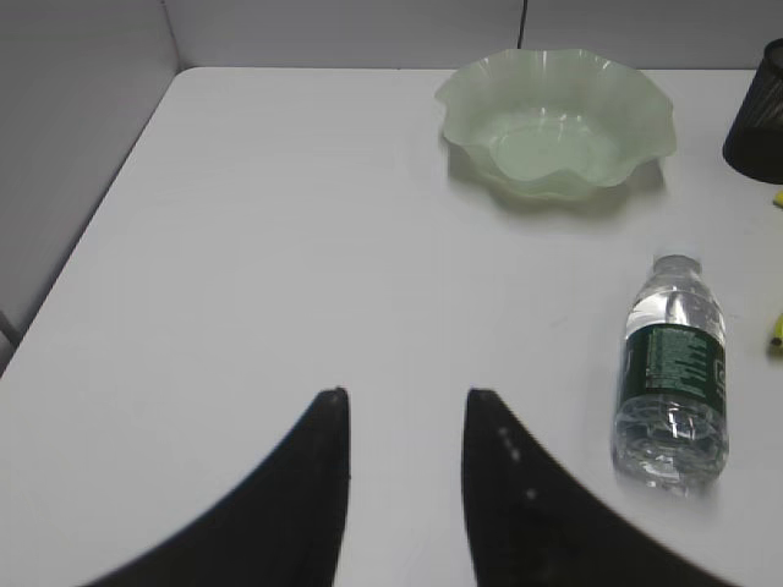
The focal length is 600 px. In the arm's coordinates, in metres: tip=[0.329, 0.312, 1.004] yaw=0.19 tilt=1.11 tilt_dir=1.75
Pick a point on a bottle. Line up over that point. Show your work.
Bottle: at (675, 374)
Where the gripper would land: below the picture
Gap right in the picture ≈ 0.164 m
Gap up in the picture ≈ 0.138 m
Picture right, in the arm's axes = (cos(yaw), sin(yaw)) = (cos(0.19), sin(0.19)) = (0.982, 0.189)
Picture up, in the arm's axes = (-sin(yaw), cos(yaw)) = (-0.189, 0.982)
Move = gap right · picture right + gap up · picture up = 0.164 · (0.982, 0.189) + 0.138 · (-0.189, 0.982) = (0.135, 0.167) m
Target = tip + move = (0.329, 0.312) + (0.135, 0.167) = (0.464, 0.479) m
Length of the move = √(0.135² + 0.167²) = 0.215 m
Lined up already (within 0.02 m)? 0.215 ≥ 0.02, so no
